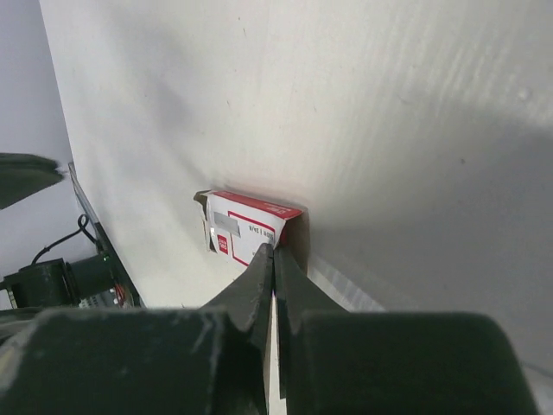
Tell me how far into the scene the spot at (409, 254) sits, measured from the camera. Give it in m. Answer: 0.108
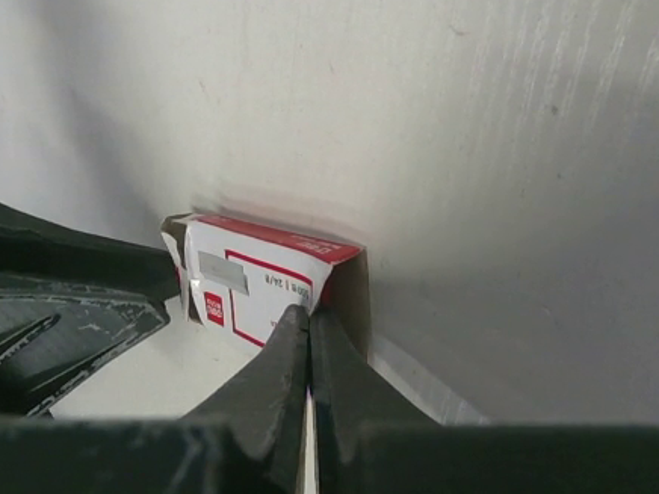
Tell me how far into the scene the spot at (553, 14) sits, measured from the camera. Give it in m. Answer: 0.094
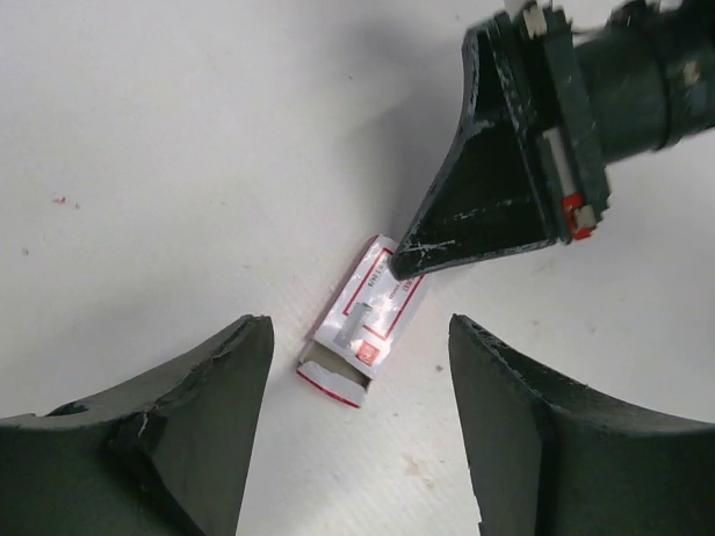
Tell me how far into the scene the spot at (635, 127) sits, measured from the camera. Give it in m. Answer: 0.183
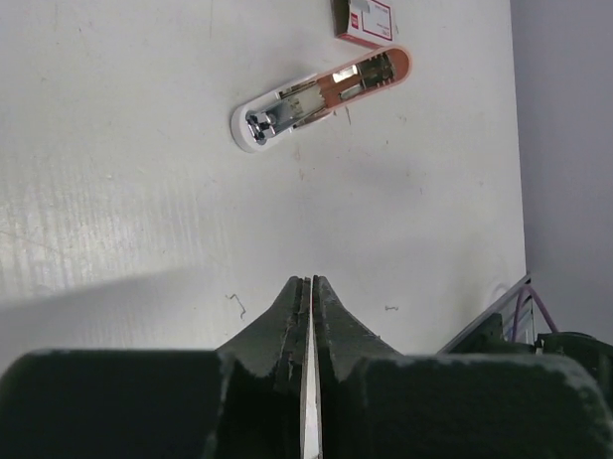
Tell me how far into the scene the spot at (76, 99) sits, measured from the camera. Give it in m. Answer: 0.159
